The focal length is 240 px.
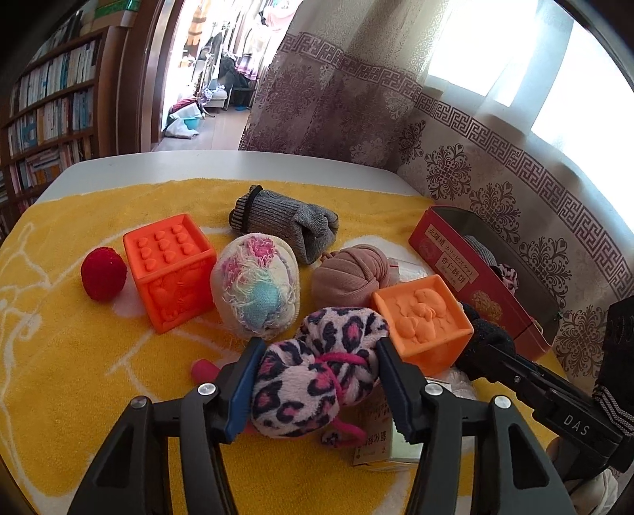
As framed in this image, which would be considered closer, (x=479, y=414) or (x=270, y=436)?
(x=479, y=414)

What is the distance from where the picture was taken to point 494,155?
0.34m

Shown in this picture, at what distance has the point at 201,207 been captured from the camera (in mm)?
243

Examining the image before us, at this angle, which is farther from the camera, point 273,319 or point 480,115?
point 480,115

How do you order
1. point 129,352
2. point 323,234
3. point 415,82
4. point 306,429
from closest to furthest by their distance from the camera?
point 306,429 < point 129,352 < point 323,234 < point 415,82

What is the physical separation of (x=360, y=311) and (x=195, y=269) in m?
0.10

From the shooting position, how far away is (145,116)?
33.85 inches

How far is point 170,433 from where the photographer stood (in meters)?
0.06

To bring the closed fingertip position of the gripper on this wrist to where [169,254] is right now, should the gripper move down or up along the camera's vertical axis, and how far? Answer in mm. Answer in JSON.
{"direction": "up", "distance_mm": 49}

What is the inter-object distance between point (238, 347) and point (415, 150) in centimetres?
57.5

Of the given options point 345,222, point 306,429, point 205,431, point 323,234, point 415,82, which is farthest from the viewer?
point 415,82

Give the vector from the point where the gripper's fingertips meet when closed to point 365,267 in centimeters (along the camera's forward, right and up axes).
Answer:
(3.2, 3.1, 4.2)

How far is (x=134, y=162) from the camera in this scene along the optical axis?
292 mm

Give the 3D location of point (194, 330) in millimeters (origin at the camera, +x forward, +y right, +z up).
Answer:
(151, -87, -36)

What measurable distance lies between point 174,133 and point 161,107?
444 mm

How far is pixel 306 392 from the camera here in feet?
0.29

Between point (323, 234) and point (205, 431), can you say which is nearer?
point (205, 431)

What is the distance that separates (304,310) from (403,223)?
240mm

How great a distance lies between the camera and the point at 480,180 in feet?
1.26

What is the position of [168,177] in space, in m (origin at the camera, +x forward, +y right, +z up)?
(0.279, -0.219, 0.146)

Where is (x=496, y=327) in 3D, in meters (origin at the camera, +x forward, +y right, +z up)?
(0.157, 0.142, -0.040)

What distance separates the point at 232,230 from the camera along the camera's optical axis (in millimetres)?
232

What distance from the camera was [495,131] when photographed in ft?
1.06

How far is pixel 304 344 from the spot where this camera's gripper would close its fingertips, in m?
0.02

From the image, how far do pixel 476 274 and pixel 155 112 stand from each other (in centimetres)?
257.6

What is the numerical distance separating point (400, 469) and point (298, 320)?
129 mm

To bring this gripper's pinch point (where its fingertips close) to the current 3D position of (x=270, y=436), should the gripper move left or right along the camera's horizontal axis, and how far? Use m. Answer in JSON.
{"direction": "left", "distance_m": 0.021}
